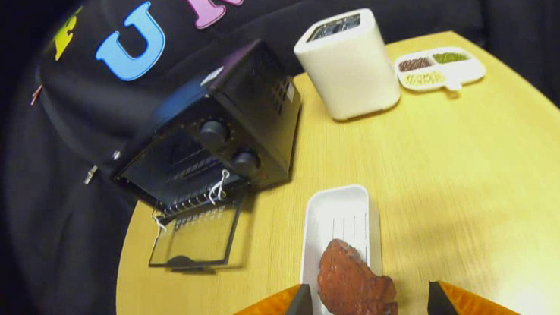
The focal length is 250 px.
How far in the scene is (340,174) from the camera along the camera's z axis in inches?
12.78

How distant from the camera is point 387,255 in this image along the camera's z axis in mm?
208

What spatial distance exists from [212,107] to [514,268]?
1.198 ft

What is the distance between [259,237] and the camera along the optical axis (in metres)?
0.331

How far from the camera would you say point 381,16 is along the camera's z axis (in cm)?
60.7

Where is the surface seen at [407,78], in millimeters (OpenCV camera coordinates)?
(205, -165, 370)

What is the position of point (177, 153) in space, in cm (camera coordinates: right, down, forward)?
(-24.2, -1.7, 54.2)

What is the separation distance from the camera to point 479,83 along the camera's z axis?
293 mm

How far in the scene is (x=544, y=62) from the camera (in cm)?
39.1

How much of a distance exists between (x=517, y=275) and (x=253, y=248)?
319mm

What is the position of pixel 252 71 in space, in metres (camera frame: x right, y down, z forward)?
(-0.051, -0.149, 0.362)

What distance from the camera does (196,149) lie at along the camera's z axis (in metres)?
0.514

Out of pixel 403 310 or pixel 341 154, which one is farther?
pixel 341 154

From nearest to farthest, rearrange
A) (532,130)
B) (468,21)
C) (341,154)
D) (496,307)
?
(496,307) → (532,130) → (341,154) → (468,21)

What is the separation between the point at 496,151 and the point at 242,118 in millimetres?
309

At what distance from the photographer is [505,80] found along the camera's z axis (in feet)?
0.869

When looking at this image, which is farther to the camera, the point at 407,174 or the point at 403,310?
the point at 407,174

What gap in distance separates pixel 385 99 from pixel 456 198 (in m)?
0.208

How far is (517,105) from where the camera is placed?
22.3 cm

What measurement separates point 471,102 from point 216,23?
0.750 meters

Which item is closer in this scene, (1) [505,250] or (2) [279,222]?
(1) [505,250]

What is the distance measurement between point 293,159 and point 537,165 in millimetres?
350

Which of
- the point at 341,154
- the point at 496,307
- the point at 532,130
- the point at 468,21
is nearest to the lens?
the point at 496,307
